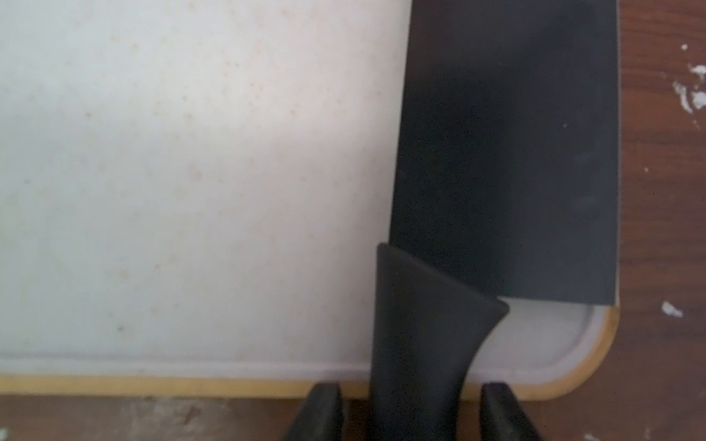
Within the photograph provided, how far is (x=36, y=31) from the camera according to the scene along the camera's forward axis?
10.9 cm

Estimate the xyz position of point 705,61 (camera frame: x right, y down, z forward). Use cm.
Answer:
(12.6, -5.3, 11.2)

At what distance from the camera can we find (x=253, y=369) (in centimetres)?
10.6

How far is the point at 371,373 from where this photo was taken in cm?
9.7

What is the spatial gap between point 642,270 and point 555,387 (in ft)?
0.150

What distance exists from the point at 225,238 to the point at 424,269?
0.056 meters

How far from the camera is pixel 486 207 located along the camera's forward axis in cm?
10.1

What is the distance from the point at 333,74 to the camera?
10.9 centimetres

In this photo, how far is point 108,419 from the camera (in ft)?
0.353

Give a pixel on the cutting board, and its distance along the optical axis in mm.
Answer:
(117,112), 108 mm

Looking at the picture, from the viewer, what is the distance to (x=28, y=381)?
0.105 m

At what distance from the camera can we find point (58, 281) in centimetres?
10.7

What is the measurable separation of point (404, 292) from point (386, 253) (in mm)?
10

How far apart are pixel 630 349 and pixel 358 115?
0.108 m

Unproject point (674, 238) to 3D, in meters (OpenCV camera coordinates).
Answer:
(0.106, 0.005, 0.109)
